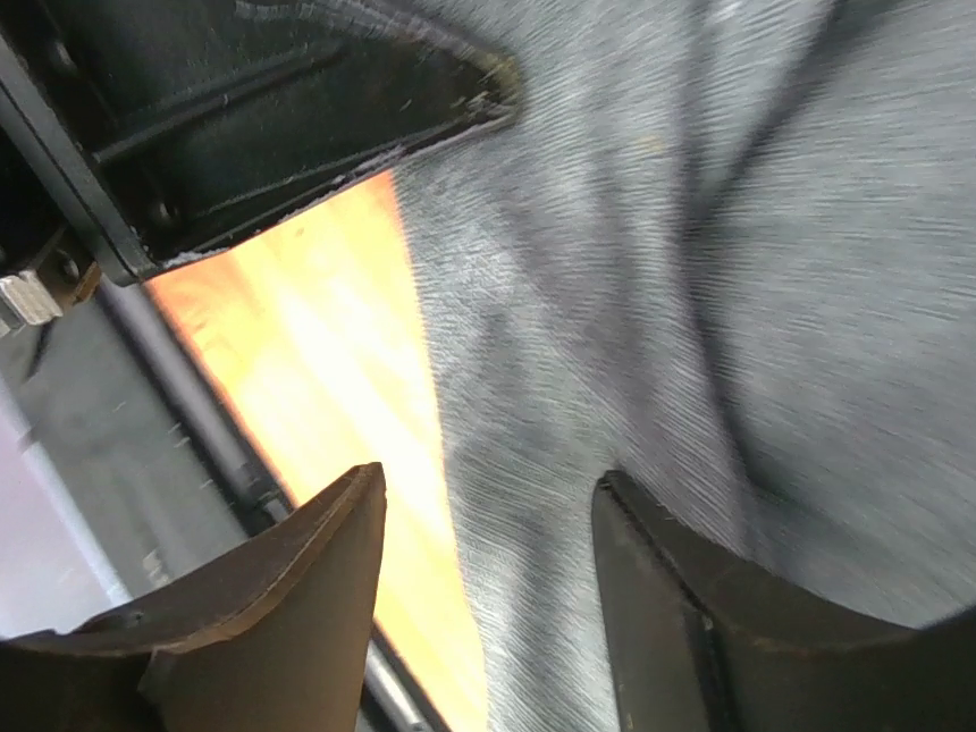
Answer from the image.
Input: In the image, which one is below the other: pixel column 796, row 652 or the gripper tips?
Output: In the image, pixel column 796, row 652 is below the gripper tips.
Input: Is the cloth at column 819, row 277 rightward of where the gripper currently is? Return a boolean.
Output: True
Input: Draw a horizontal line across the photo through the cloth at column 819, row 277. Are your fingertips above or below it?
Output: The fingertips appear below the cloth at column 819, row 277 in the photo.
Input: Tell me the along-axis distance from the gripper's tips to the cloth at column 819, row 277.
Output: Roughly 2.4 centimetres ahead of the tips.
